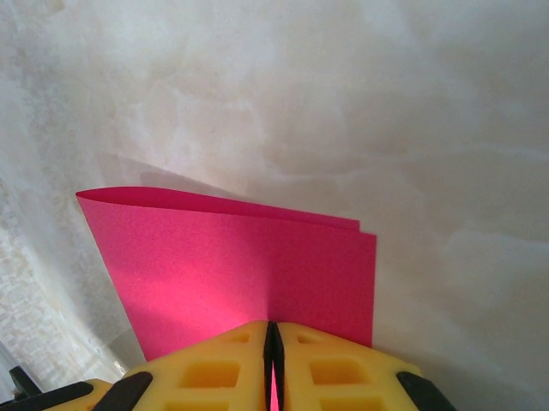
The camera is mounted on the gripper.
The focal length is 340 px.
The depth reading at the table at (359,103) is 58 millimeters.
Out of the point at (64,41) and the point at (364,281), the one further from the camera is the point at (64,41).
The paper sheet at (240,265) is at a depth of 90 millimeters.
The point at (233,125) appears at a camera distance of 77 millimeters.
